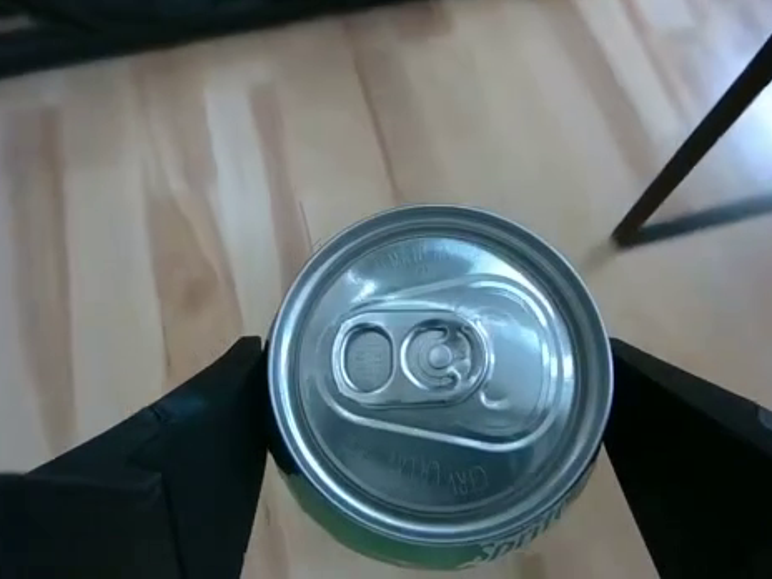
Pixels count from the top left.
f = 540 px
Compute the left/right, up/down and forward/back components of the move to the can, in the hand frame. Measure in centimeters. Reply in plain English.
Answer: Estimate: 0.4cm to the left, 1.2cm up and 1.7cm back.
